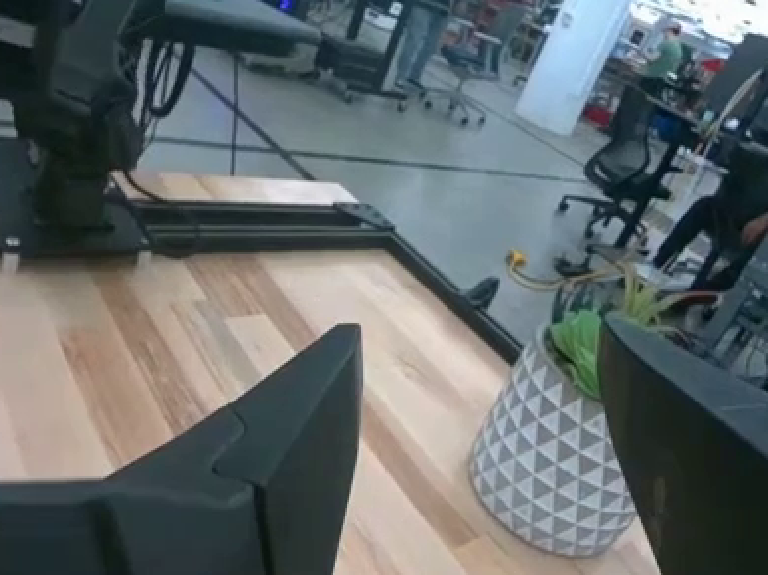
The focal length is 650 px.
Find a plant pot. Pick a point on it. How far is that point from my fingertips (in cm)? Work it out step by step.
Where the fingertips would meet: pixel (484, 341), depth ≈ 10.9 cm
Plant pot: pixel (548, 480), depth ≈ 44.2 cm
Ahead = object depth - fingertip depth = 44.2 - 10.9 = 33.3 cm
Right of the fingertips ≈ 7.7 cm
Down from the fingertips ≈ 15.3 cm
Total distance = √(ahead² + right² + down²) = √(33.3² + 7.7² + 15.3²) = 37.4 cm
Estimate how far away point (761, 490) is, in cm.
6.4
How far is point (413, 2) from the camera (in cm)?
509.4
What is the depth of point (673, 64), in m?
5.412
